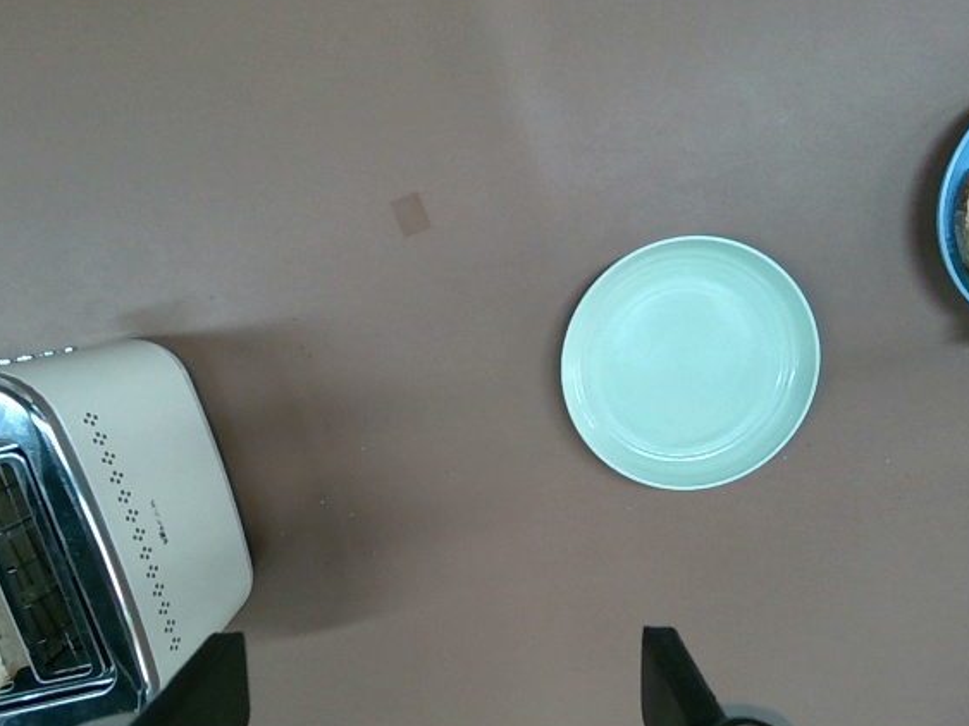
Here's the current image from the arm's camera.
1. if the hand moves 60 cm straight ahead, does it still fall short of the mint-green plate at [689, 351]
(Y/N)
N
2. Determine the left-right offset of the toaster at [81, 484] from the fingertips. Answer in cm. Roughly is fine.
Left 23 cm
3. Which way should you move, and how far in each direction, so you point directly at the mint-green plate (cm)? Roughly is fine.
Right 17 cm and up 6 cm
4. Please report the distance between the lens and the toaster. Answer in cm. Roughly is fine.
39 cm
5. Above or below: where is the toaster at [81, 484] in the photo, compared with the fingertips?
Above
